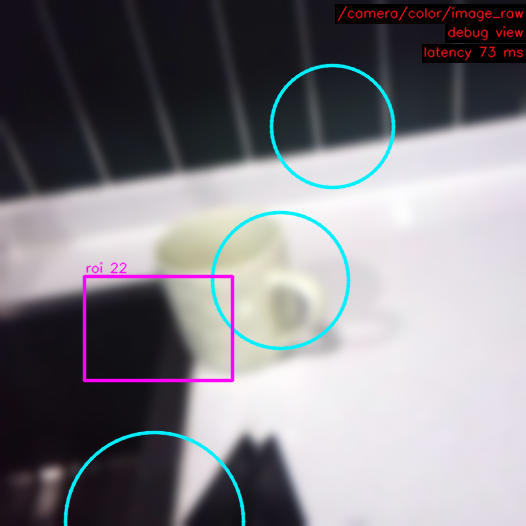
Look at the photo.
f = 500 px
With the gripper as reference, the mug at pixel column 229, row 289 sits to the left.
